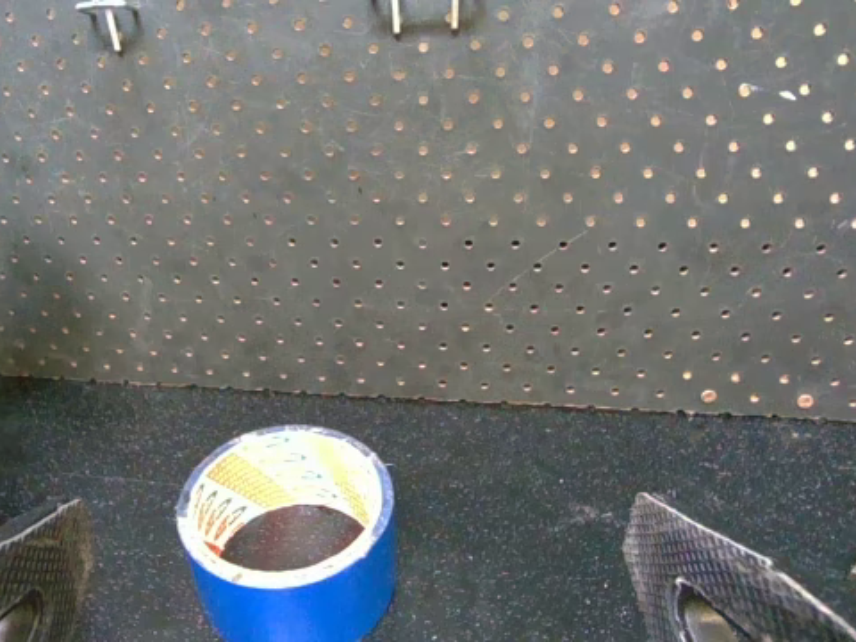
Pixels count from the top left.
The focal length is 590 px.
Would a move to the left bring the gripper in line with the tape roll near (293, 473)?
Yes
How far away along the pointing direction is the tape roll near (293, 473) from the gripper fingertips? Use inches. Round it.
~6 inches
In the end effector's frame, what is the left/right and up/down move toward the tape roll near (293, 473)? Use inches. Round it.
Left: 1 inch, down: 5 inches
